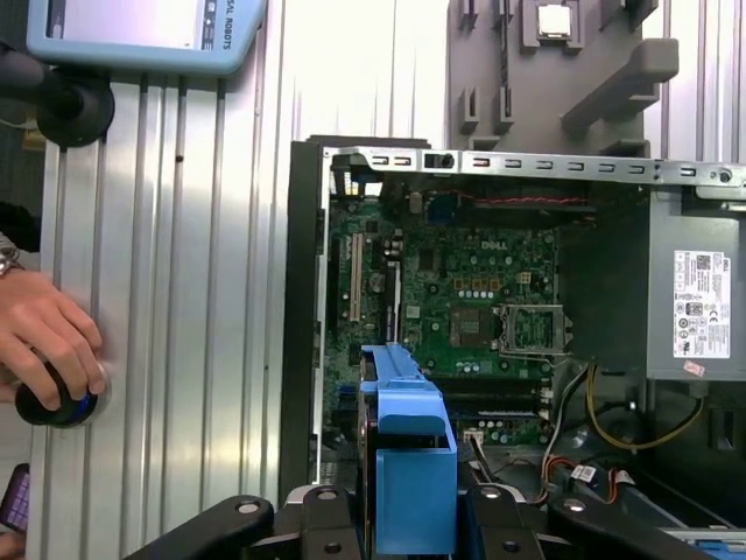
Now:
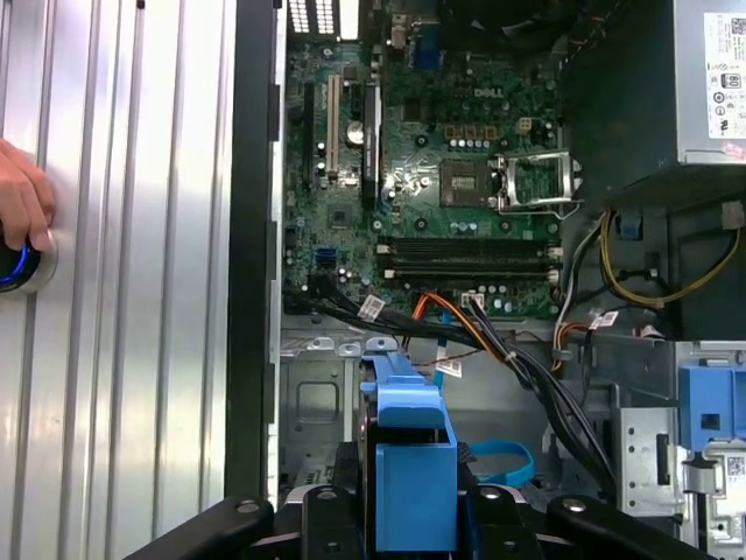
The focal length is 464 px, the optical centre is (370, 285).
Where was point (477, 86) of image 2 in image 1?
[484, 239]
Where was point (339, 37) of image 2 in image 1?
[363, 195]
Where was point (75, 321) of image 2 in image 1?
[127, 438]
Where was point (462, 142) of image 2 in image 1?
[469, 292]
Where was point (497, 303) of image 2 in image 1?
[494, 435]
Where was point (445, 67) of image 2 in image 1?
[456, 221]
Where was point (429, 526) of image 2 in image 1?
moved
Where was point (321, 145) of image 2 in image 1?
[345, 292]
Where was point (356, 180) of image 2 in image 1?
[375, 324]
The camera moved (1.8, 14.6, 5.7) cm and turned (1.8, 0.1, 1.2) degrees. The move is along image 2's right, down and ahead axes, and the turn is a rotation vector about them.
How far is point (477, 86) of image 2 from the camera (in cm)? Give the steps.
In image 1: (484, 239)
Lens distortion: small
Corrected for the turn = (484, 239) rotated by (-1.8, -0.1, -1.2) degrees = (482, 251)
Parallax in y = 251 - 86 = 165 px
Pixels from centre = 251 - 285 = -34 px
Depth = (focal length * move down - pixels from centre * move ahead) / parallax = (464 * 14.6 - (-34) * 5.7) / 165 = (6774.4 - (-193.8)) / 165 = 6968.2 / 165 = 42.2 cm
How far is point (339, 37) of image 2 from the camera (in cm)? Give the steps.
In image 1: (363, 195)
Lens distortion: small
Corrected for the turn = (363, 195) rotated by (-1.8, -0.1, -1.2) degrees = (361, 210)
Parallax in y = 210 - 37 = 173 px
Pixels from centre = 210 - 285 = -75 px
Depth = (focal length * move down - pixels from centre * move ahead) / parallax = (464 * 14.6 - (-75) * 5.7) / 173 = (6774.4 - (-427.5)) / 173 = 7201.9 / 173 = 41.6 cm
